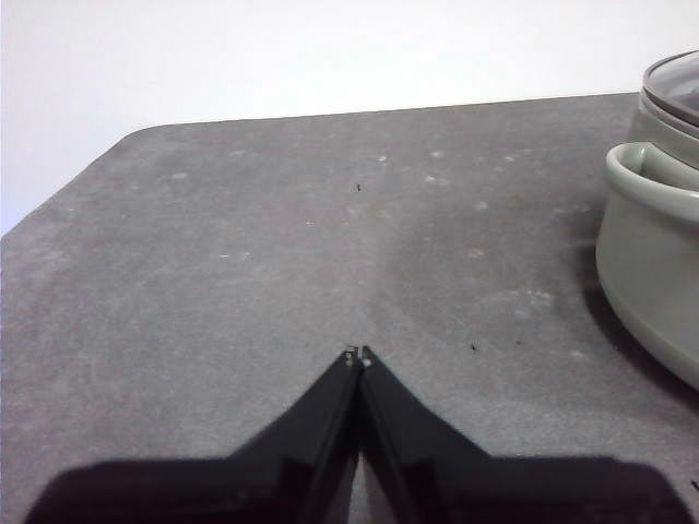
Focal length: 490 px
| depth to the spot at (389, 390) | 103 millimetres |
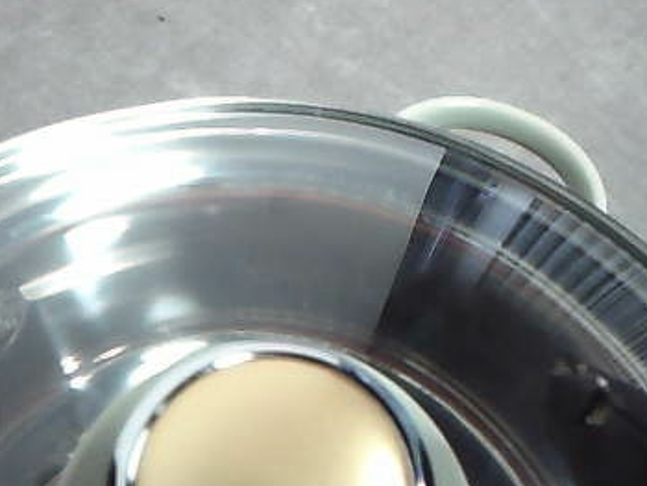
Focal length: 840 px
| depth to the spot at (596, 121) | 417 millimetres |
